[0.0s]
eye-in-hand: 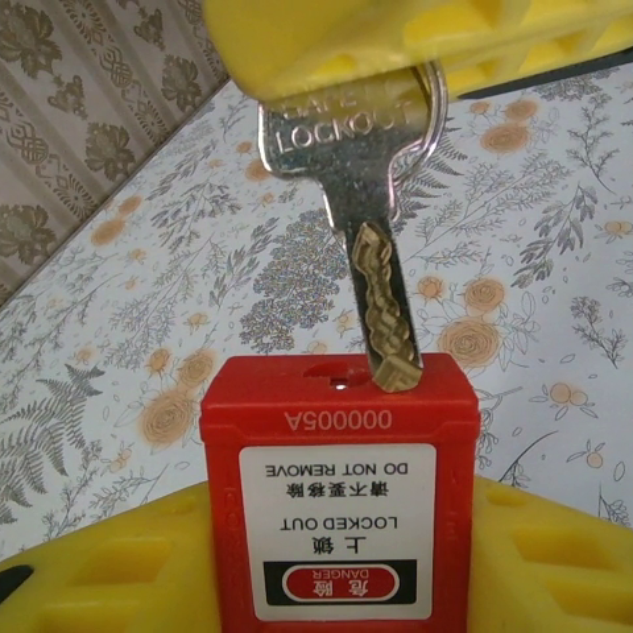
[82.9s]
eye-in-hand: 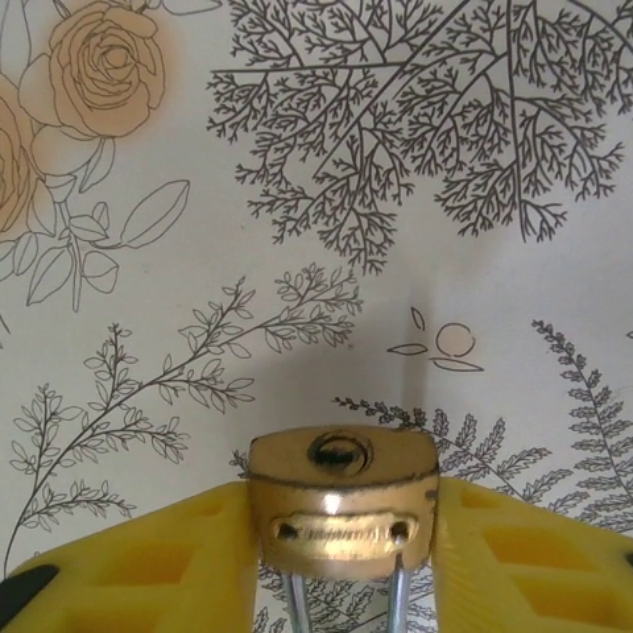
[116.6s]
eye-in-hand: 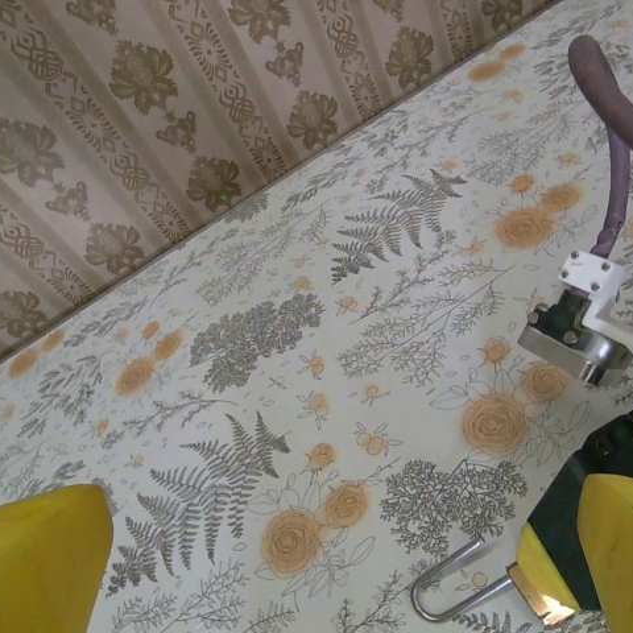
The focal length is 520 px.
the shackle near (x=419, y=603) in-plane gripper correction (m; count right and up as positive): (0.046, -0.185)
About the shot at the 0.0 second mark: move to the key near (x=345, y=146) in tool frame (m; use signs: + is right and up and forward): (0.000, 0.062, 0.001)
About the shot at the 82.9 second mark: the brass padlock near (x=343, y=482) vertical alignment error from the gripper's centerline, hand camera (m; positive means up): 0.017
